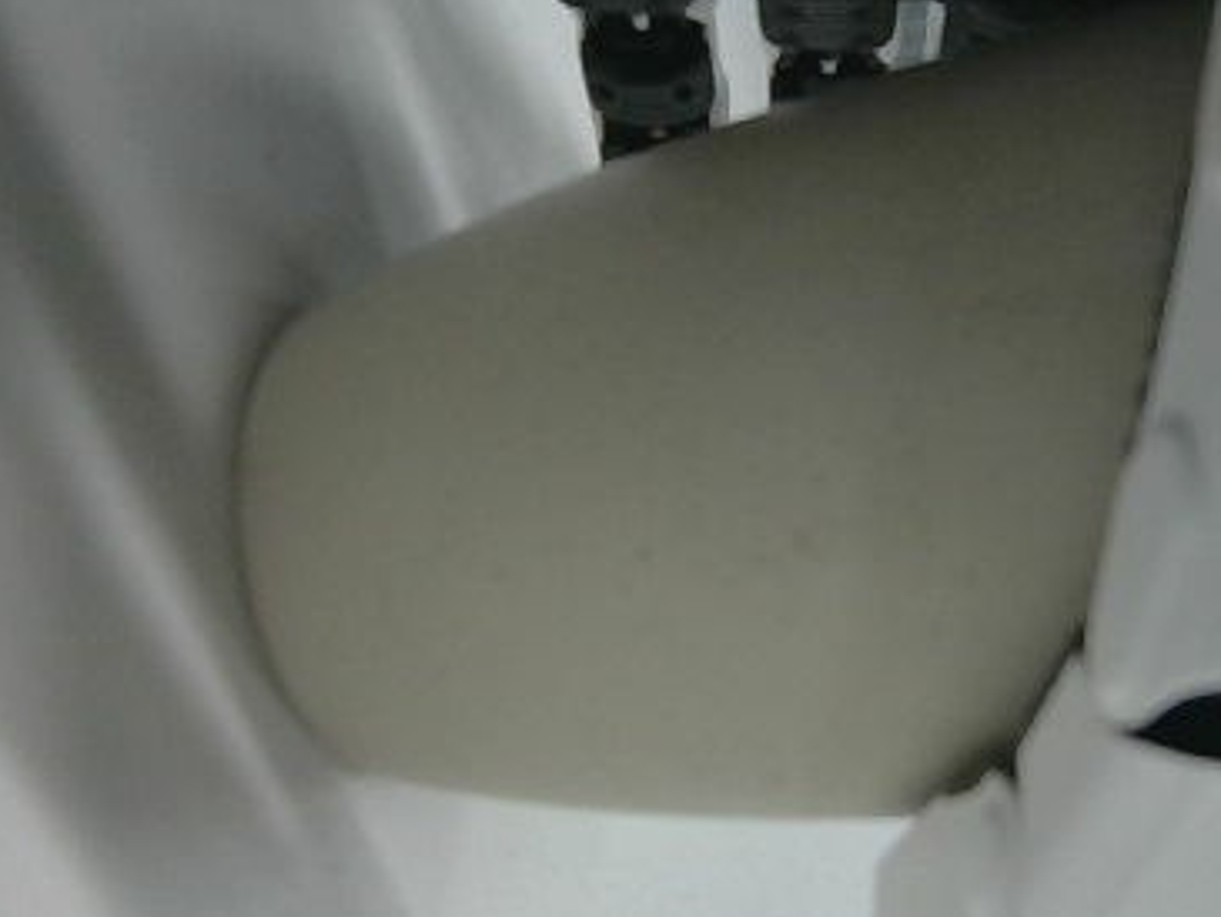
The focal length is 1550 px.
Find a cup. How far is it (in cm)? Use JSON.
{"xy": [757, 507], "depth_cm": 11.3}
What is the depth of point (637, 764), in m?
0.125
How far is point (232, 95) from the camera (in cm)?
16.0
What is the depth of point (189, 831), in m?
0.133
